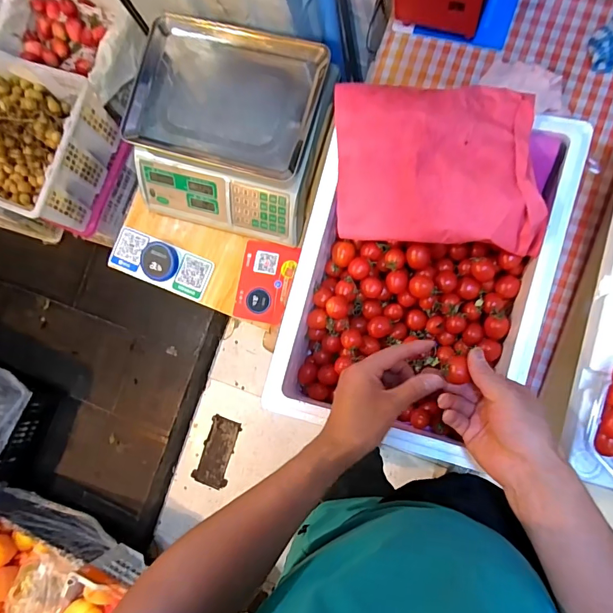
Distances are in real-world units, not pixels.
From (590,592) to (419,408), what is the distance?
272 millimetres

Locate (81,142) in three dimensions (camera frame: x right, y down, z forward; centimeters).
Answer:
(-55.7, -39.5, 114.4)

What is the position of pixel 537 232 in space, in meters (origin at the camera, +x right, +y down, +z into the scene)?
(0.263, -0.080, 0.475)

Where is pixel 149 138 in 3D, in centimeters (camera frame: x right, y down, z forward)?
(-28.0, -29.4, 82.3)

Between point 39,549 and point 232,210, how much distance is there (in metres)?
1.232

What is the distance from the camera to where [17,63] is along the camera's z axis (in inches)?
47.96

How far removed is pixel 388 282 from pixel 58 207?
955mm

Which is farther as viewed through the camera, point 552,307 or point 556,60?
point 556,60

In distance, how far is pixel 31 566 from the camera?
3.990 ft

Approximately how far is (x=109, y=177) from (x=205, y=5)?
0.584 m

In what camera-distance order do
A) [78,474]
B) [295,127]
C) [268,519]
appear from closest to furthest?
[268,519] → [295,127] → [78,474]

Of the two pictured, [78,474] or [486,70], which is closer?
[486,70]

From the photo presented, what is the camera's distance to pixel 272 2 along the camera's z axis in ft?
2.577

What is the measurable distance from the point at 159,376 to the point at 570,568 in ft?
4.831

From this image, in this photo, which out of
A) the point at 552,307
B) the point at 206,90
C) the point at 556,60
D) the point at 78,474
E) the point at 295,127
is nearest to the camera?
the point at 552,307

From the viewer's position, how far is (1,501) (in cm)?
138.3

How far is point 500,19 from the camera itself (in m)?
0.681

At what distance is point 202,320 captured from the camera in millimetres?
1534

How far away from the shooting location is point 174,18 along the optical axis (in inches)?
33.40

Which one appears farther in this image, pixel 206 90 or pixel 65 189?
pixel 65 189

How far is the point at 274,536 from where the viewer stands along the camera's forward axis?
1.175 ft

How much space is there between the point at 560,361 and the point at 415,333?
8.09 inches

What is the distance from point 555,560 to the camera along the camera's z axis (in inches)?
12.32
